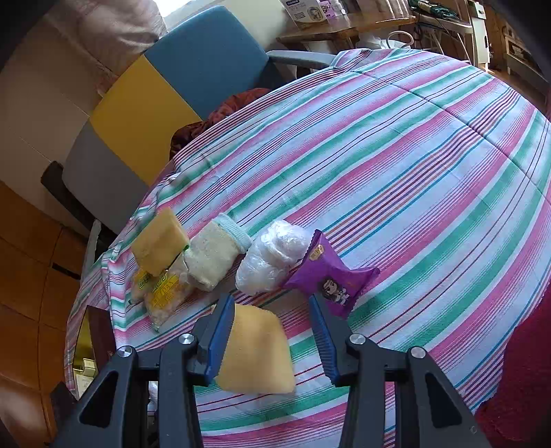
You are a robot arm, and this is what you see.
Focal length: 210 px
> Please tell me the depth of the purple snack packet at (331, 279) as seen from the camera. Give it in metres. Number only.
0.142
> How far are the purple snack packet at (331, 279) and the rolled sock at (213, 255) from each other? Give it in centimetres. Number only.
11.6
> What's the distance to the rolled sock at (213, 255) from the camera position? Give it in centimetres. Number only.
20.0
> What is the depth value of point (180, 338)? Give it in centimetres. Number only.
7.0
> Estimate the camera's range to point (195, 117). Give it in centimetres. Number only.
74.0
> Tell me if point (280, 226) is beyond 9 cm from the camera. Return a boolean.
true
